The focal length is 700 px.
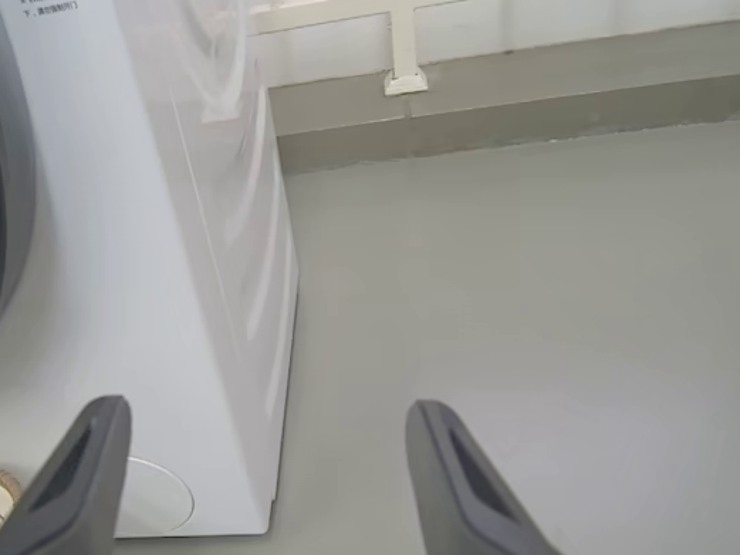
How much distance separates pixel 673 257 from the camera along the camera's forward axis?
883 millimetres

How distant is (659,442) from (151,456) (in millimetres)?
437

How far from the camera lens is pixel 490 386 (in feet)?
2.41

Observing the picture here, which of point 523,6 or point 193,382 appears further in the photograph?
point 523,6

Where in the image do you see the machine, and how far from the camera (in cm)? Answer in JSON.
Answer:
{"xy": [178, 151], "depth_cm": 41.1}

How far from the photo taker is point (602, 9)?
4.312 ft

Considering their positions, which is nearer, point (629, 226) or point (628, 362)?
point (628, 362)

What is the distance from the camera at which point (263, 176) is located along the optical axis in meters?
0.67

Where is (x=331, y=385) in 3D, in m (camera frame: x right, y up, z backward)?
(-0.041, -0.115, -0.753)

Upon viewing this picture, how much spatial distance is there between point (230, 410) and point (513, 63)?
987 millimetres

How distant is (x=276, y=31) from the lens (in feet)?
3.83

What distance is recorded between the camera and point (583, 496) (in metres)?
0.61

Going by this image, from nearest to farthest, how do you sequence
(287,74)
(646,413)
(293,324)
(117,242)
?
(117,242) → (646,413) → (293,324) → (287,74)

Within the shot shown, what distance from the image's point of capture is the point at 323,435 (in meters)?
0.70

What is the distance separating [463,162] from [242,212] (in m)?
0.67

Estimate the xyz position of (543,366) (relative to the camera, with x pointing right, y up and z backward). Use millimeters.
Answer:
(172, -91, -748)

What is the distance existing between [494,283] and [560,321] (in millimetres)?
98

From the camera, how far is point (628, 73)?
117.9cm
